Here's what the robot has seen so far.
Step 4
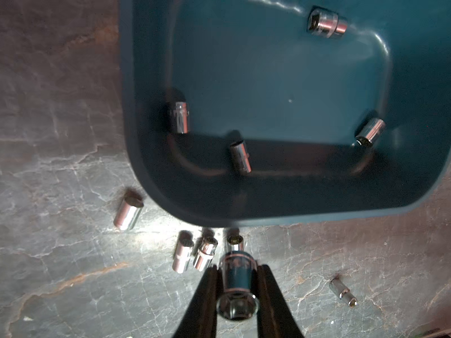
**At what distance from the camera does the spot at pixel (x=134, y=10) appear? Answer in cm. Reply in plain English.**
The spot at pixel (x=134, y=10) sits about 8.2 cm away.

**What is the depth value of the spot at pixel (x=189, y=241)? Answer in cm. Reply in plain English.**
It's roughly 17.8 cm from the lens.

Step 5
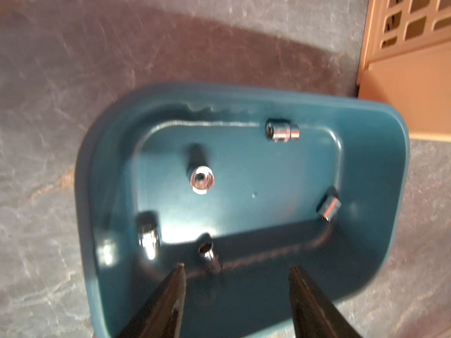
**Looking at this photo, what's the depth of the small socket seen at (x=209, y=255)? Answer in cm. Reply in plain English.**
17.2 cm.

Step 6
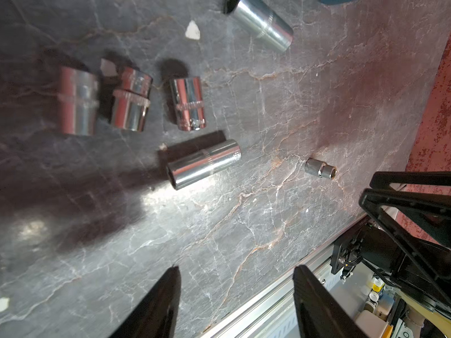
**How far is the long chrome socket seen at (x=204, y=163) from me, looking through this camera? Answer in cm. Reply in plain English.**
Roughly 11.7 cm from the viewpoint.

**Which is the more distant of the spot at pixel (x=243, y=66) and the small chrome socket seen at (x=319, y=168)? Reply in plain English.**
That's the small chrome socket seen at (x=319, y=168).

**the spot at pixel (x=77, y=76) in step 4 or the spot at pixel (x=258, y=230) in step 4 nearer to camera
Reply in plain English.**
Looks like the spot at pixel (x=77, y=76) in step 4.

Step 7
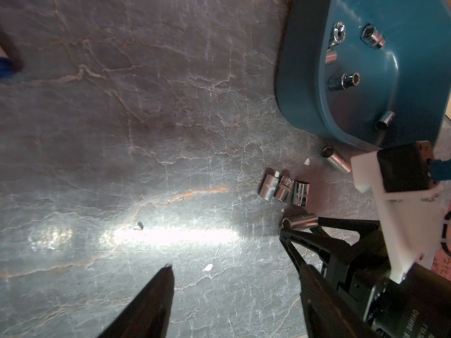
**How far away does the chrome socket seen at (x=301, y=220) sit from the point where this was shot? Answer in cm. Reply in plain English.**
22.1 cm or so.

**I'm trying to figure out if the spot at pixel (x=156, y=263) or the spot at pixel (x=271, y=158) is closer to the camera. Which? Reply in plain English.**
The spot at pixel (x=156, y=263) is in front.

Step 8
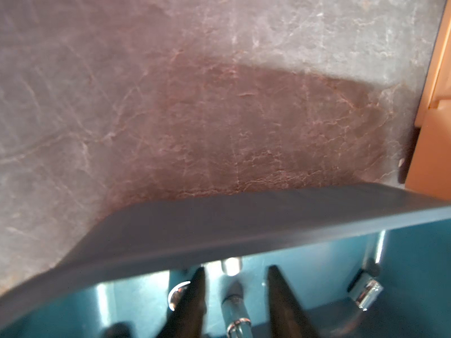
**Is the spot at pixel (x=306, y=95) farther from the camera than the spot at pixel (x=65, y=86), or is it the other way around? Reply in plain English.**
My answer is the spot at pixel (x=306, y=95).

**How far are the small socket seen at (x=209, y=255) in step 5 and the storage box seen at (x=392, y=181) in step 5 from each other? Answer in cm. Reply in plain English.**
Roughly 18.2 cm in a straight line.

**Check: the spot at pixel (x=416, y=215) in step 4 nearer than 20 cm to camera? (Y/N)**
N

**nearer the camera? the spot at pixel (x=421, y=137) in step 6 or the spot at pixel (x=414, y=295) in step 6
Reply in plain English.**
the spot at pixel (x=414, y=295) in step 6

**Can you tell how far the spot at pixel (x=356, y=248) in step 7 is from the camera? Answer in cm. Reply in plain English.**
It's 15.2 cm away.

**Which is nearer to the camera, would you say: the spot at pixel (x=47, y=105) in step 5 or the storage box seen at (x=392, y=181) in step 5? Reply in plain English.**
The spot at pixel (x=47, y=105) in step 5 is closer to the camera.

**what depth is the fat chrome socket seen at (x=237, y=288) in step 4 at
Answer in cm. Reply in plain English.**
Around 8.2 cm.

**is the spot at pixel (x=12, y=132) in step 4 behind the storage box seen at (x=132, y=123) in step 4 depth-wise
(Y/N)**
Y

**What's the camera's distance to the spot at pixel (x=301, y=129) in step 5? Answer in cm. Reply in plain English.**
About 19.2 cm.

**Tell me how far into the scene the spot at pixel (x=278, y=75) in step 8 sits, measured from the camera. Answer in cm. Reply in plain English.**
The depth is 11.0 cm.

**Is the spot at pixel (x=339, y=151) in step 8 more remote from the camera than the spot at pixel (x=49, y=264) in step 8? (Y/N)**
Y

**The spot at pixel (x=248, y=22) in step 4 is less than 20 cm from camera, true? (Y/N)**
Y

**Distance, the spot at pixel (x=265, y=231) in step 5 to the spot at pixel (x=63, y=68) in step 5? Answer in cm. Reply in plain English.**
Around 20.8 cm, point to point.

